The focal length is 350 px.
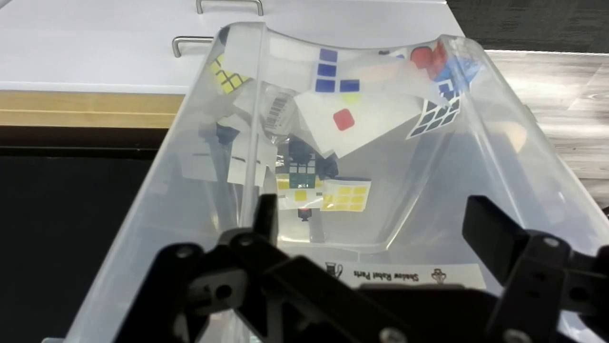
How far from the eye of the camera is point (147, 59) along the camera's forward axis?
49.3cm

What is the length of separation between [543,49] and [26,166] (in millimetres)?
1577

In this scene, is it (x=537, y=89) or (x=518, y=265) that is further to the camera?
(x=537, y=89)

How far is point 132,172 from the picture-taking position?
16.07 inches

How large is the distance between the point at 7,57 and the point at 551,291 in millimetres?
650

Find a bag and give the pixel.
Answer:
[280, 111]

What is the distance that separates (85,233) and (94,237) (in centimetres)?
1.1

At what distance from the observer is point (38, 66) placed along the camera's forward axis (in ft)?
1.558

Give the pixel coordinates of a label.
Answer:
(395, 269)

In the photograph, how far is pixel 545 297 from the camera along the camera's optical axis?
3.34 inches

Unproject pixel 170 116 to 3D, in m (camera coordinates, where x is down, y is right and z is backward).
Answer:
(-0.070, -0.166, -0.429)

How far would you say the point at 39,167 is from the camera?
0.409m

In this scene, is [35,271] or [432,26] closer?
[35,271]

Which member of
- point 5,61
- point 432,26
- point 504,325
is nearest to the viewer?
point 504,325

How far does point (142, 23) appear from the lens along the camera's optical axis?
56.3 cm

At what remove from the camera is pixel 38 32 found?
1.754 feet

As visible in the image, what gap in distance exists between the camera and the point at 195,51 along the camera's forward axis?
0.506 meters

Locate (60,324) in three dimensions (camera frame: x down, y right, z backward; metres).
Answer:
(0.132, -0.214, -0.305)

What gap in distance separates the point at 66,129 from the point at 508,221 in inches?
19.24
